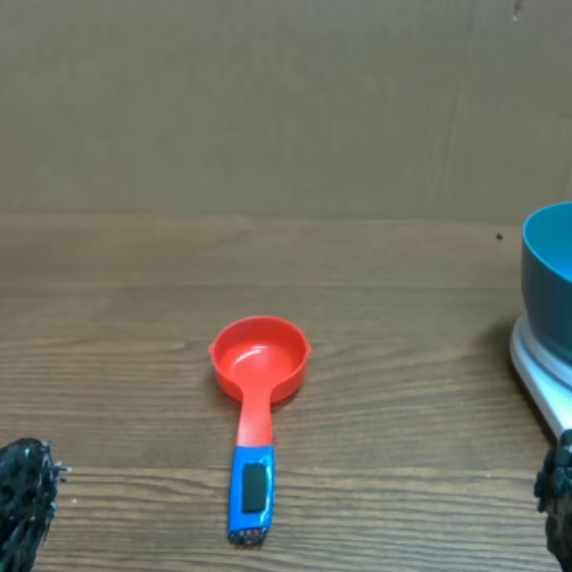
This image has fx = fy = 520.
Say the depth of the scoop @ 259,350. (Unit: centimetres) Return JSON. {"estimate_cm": 35.9}
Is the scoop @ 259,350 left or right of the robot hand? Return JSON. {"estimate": "left"}
